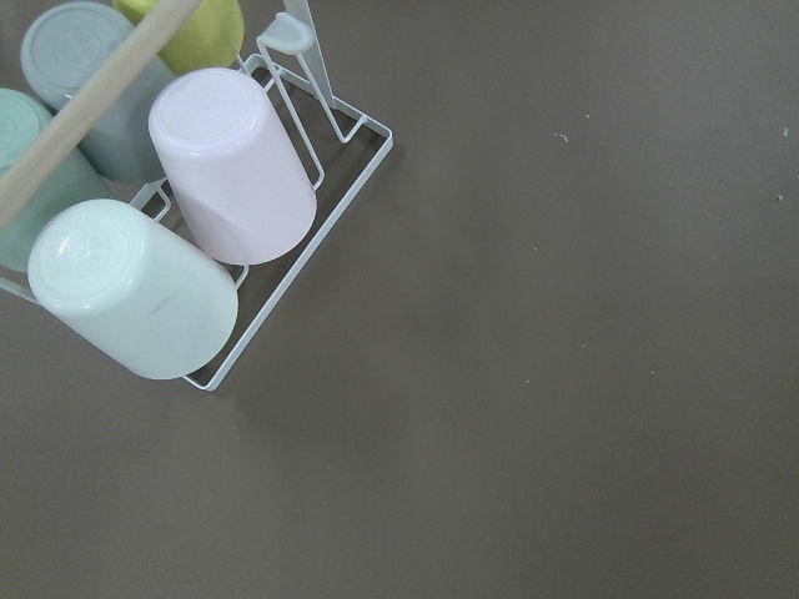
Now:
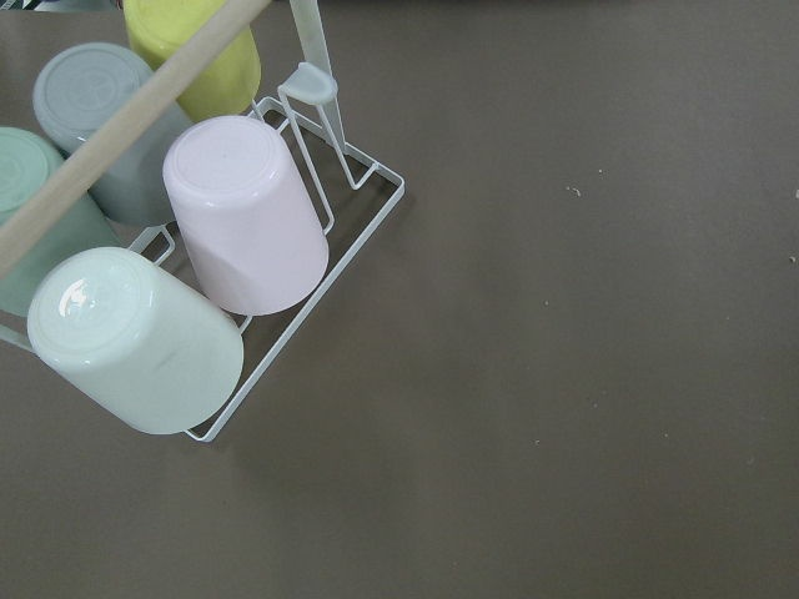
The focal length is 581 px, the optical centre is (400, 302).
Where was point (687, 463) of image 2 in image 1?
[672, 398]
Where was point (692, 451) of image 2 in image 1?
[677, 386]
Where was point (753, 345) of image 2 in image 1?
[738, 283]
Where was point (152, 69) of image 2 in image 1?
[133, 25]
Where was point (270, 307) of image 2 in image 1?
[261, 256]
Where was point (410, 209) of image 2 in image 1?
[399, 160]
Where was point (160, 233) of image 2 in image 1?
[156, 193]
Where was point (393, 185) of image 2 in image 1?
[382, 137]
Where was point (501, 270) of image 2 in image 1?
[489, 217]
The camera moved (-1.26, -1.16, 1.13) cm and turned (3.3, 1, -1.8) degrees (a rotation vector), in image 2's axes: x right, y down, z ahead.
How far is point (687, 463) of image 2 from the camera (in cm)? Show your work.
Match in image 1: (672, 398)
Lens distortion: small
With the camera's turn undone = (672, 398) rotated by (-3.3, -1, 1.8) degrees = (659, 440)
Parallax in x = 659 - 687 = -28 px
Pixels from centre = 659 - 400 = 259 px
Depth = (focal length * move right - pixels from centre * move ahead) / parallax = (581 * (-1.26) - 259 * 1.13) / (-28) = (-732.06 - 292.67) / (-28) = -1024.73 / (-28) = 36.6 cm
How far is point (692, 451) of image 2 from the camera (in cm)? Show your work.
Match in image 1: (677, 386)
Lens distortion: small
With the camera's turn undone = (677, 386) rotated by (-3.3, -1, 1.8) degrees = (664, 428)
Parallax in x = 664 - 692 = -28 px
Pixels from centre = 664 - 400 = 264 px
Depth = (focal length * move right - pixels from centre * move ahead) / parallax = (581 * (-1.26) - 264 * 1.13) / (-28) = (-732.06 - 298.32) / (-28) = -1030.38 / (-28) = 36.8 cm
